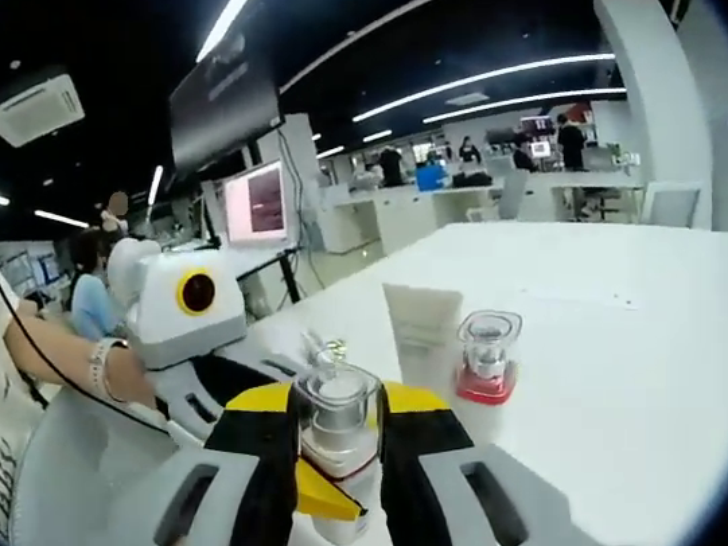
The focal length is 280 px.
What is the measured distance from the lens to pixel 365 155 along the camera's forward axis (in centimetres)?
514.8

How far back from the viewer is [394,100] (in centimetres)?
458.9

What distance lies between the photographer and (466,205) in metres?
2.757

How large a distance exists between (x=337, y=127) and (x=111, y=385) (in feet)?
18.621

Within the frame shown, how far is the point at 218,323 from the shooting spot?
0.521 ft

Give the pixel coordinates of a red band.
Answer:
(485, 394)

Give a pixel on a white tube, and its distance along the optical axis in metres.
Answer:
[421, 331], 0.189 metres

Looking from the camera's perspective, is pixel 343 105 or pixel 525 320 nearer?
pixel 525 320

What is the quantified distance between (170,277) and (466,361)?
18.5 cm

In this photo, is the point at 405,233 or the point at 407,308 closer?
the point at 407,308

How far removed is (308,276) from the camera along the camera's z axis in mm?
3296

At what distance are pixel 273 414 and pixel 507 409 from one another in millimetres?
293

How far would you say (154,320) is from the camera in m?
0.123

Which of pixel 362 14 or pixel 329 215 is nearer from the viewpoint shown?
pixel 362 14

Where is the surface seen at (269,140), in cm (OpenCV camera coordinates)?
(-151.4, -216.5, 411.5)

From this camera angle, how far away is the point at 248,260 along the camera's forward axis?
70.9cm

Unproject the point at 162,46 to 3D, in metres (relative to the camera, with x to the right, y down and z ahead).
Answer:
(-1.706, -1.962, 1.385)

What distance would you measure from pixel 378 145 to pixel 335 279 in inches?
132.91

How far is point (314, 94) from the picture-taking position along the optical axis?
3.977m
